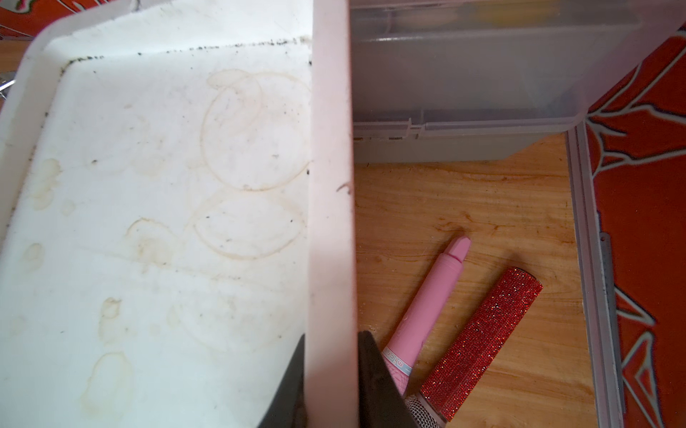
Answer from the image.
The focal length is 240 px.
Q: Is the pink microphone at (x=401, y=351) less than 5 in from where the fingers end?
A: Nope.
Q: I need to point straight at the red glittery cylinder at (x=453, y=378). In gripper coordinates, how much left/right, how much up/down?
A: 5.1 in right, then 7.5 in down.
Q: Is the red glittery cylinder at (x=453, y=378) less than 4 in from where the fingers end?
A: Nope.
